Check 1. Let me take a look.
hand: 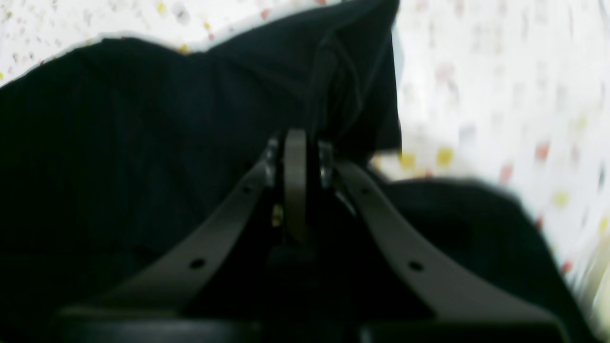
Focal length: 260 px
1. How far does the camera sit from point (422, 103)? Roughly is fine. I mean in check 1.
about 184 millimetres
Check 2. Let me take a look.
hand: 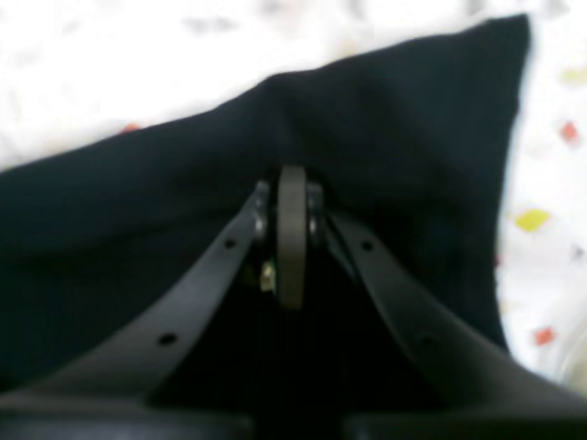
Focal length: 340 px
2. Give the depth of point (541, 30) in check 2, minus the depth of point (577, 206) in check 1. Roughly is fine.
-57 millimetres
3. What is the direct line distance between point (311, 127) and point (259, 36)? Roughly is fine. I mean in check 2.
about 38 millimetres
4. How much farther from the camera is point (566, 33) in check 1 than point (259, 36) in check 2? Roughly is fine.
49 millimetres
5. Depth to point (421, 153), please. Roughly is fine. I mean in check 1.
about 182 millimetres
